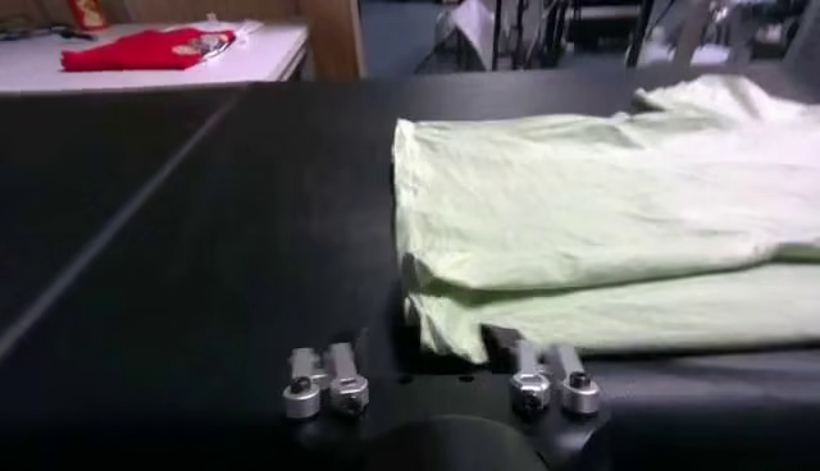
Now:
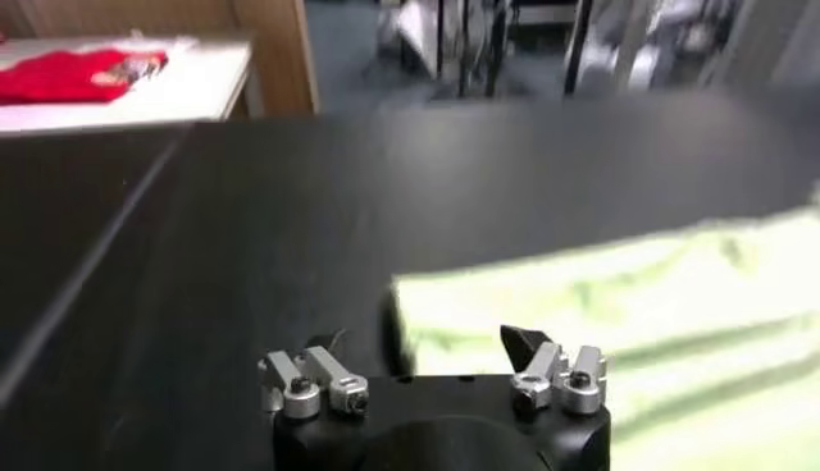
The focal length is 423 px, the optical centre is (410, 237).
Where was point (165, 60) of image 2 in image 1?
[233, 38]
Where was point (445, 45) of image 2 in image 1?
[501, 43]
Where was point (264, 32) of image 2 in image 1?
[321, 21]
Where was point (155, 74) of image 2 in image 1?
[224, 48]
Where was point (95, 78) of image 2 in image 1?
[175, 50]
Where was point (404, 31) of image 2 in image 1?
[461, 27]
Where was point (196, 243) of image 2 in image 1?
[244, 165]
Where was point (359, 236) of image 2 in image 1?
[376, 165]
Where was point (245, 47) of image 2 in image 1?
[302, 31]
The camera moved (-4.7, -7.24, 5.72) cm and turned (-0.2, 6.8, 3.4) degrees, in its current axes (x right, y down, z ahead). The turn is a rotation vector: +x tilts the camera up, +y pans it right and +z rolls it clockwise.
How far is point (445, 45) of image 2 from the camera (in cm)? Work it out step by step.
Match in image 1: (501, 43)
Lens distortion: small
Without the rotation = (501, 43) rotated by (0.2, -6.8, -3.4) degrees = (438, 41)
Shift in x = 438 − 445 = -7 px, too small to triangulate
Depth ≈ 320.8 cm
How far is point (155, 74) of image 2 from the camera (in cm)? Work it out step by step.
Match in image 1: (224, 48)
Lens distortion: small
Without the rotation = (224, 48) rotated by (0.2, -6.8, -3.4) degrees = (148, 48)
Shift in y = 48 − 74 = -26 px
Pixels from centre = 48 − 237 = -189 px
Depth = (focal length × move down − pixels from centre × move ahead) / shift = (423 × (-7.24) − (-189) × 5.72) / (-26) = (-3062.52 − (-1081.08)) / (-26) = -1981.44 / (-26) = 76.2 cm
